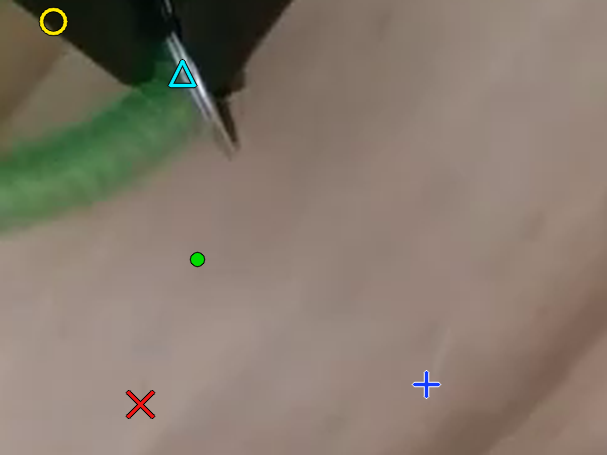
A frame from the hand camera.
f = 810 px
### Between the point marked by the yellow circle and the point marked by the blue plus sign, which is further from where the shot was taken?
the point marked by the blue plus sign

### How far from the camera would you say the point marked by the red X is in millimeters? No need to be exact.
~110mm

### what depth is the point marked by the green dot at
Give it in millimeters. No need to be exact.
~109mm

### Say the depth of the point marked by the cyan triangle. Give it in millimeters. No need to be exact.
~98mm

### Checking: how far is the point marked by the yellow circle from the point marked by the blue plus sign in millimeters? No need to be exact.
~65mm

